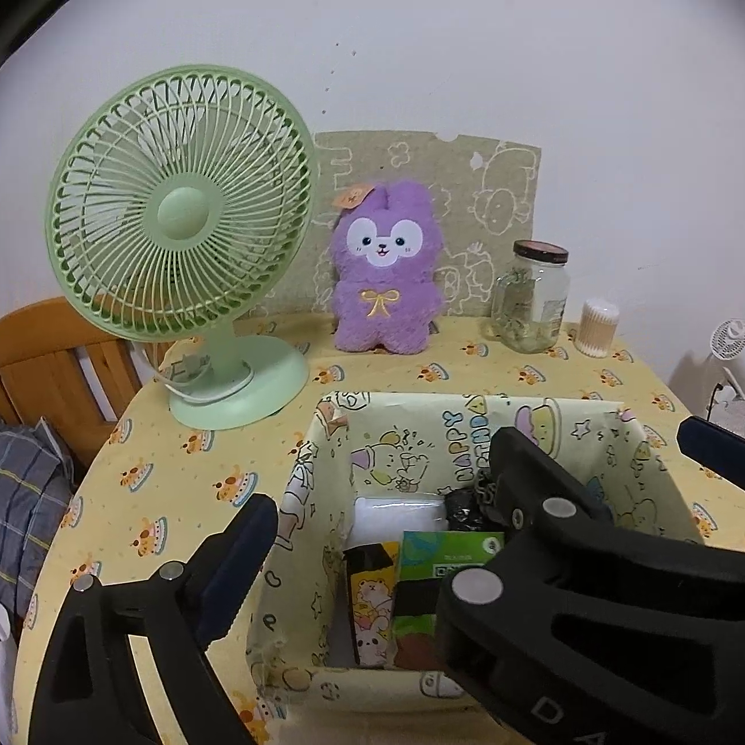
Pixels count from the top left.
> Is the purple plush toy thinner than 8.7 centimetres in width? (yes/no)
No
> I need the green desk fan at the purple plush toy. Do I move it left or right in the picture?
Right
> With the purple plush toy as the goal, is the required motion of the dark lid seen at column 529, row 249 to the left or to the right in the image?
Left
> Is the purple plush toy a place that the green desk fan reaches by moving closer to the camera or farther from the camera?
Farther
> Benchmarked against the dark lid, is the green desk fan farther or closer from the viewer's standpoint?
Closer
